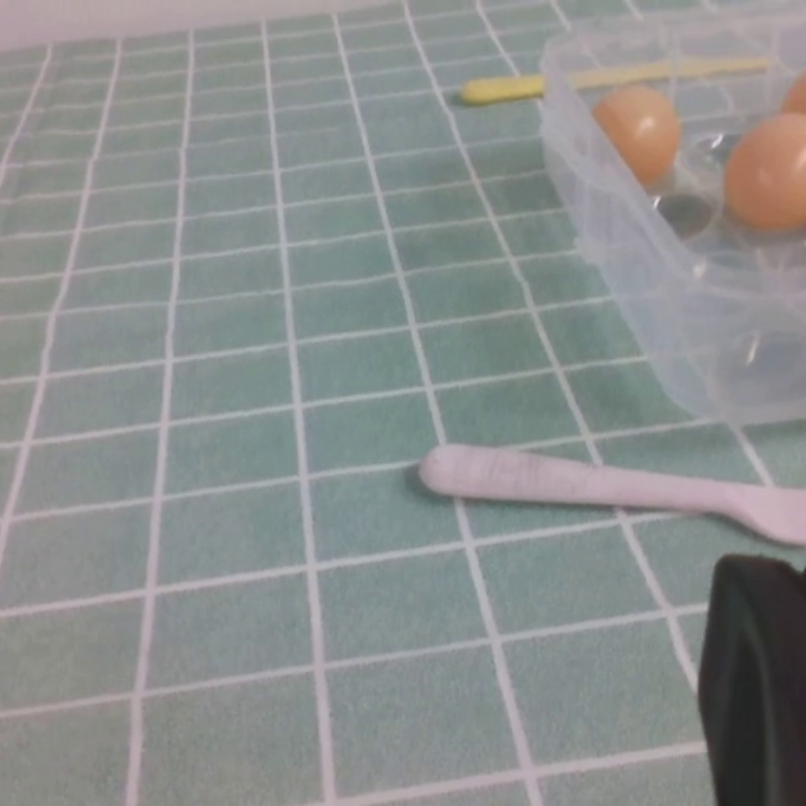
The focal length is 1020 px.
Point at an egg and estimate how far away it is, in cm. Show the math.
Pixel: (783, 168)
Endpoints: (781, 113), (781, 227)
Size in pixels = 227 - 113 = 114 px
Real size ≈ 4.7 cm
Depth = focal length * real size / size in pixels = 1020 * 4.7 / 114 = 42.1 cm
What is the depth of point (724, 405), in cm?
36.1
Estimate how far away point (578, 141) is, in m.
0.429
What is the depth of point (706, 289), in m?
0.324
